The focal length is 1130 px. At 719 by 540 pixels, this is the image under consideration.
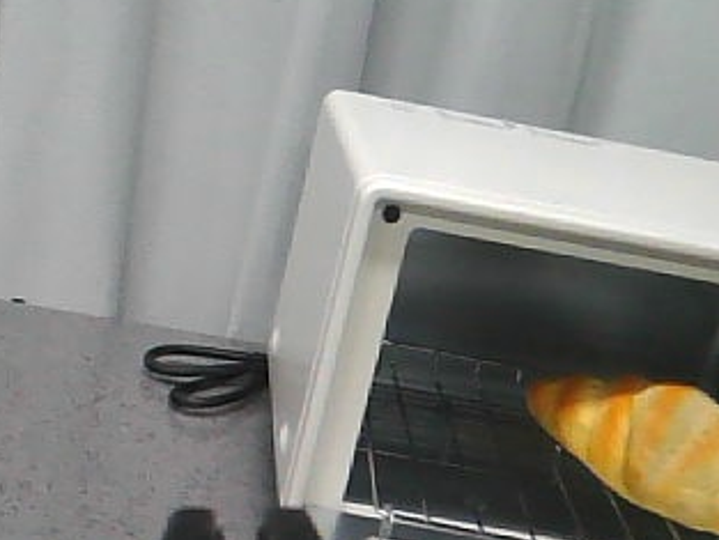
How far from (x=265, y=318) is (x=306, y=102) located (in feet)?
0.51

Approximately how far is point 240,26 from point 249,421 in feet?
0.84

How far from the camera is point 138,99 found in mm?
740

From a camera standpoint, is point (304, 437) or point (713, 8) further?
point (713, 8)

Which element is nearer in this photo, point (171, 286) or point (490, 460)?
point (490, 460)

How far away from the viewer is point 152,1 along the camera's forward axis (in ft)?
2.37

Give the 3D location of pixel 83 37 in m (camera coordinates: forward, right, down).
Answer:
(0.710, -0.176, -0.148)

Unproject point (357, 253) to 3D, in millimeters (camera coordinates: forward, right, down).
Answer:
(487, -1, -7)

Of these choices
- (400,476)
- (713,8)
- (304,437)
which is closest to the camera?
(304,437)

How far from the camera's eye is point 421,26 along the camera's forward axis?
2.510ft

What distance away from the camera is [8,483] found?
1.843 feet

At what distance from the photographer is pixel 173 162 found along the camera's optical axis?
762 mm

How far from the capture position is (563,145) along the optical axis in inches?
25.29

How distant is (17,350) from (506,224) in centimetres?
36.0

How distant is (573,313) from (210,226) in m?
0.26

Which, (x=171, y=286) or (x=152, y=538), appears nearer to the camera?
(x=152, y=538)

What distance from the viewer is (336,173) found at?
54.9 cm

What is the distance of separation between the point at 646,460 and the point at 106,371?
1.116 ft

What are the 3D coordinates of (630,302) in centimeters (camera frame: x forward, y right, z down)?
(65.5, 15.0, 1.8)

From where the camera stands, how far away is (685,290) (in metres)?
0.66

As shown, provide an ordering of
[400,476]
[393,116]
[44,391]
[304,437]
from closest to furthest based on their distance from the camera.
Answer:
1. [304,437]
2. [400,476]
3. [393,116]
4. [44,391]

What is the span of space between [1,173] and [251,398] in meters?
0.23

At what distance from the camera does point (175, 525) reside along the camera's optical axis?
4.09 inches
